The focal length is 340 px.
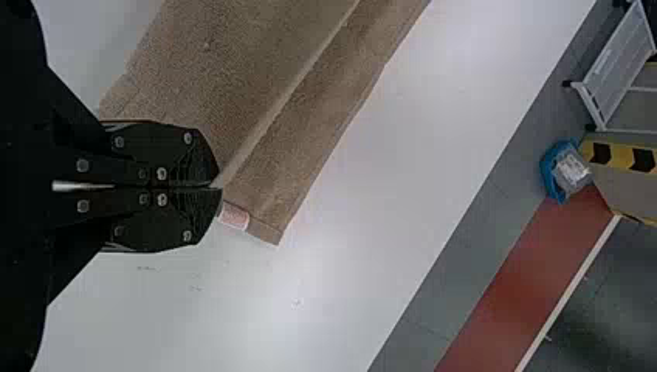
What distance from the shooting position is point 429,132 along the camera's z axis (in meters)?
0.393

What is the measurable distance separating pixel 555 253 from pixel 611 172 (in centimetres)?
59.4

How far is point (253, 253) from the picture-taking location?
33.5 centimetres

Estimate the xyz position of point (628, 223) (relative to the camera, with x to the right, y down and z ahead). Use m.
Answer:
(2.237, 0.299, 2.530)

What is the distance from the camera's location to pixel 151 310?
30.5cm

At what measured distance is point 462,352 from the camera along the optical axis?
1980 mm

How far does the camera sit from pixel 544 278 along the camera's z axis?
2.188 metres

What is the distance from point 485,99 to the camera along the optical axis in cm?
41.8

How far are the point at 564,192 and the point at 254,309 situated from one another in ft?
6.611

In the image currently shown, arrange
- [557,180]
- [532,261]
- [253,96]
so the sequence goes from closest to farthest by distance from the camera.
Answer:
1. [253,96]
2. [557,180]
3. [532,261]

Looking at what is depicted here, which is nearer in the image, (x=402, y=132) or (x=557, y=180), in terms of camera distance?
(x=402, y=132)

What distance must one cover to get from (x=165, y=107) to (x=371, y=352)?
15.10 inches

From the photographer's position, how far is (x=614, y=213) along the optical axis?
7.721ft

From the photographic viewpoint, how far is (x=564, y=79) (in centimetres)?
174.4

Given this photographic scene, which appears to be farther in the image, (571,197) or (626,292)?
(626,292)

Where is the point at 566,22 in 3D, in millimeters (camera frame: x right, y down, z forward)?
(313, -218, 448)

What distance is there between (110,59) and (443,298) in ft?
5.973
